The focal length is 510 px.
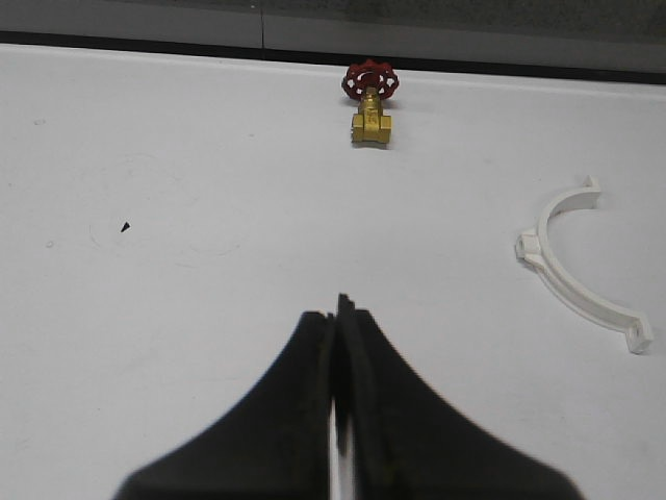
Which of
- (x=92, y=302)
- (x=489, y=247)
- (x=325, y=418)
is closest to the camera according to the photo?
(x=325, y=418)

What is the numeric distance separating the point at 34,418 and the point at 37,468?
1.14 inches

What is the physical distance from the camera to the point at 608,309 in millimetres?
349

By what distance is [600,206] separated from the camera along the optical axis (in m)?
0.434

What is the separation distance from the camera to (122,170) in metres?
0.421

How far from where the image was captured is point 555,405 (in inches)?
12.62

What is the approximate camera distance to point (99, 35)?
525 millimetres

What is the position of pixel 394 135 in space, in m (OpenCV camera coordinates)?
(0.057, -0.084, 0.473)

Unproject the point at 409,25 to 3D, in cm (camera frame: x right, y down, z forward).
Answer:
(7.5, -19.9, 50.8)

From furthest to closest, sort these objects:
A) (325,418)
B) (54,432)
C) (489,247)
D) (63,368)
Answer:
(489,247), (63,368), (54,432), (325,418)

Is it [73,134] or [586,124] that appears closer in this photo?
[73,134]

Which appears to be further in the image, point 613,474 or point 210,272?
point 210,272

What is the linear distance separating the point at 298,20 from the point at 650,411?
43.7cm

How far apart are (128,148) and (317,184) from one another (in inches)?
6.52

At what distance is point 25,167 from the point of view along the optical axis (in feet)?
1.366

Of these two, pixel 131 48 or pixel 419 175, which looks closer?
pixel 419 175

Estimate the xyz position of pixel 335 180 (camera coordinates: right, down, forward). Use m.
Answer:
(0.001, -0.039, 0.432)

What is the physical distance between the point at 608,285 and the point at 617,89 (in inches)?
10.54

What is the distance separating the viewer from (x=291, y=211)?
1.334 feet

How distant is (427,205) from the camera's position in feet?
1.381

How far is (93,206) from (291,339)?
1.109ft

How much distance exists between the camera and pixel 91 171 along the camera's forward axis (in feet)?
1.371

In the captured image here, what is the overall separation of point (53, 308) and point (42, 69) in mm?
278
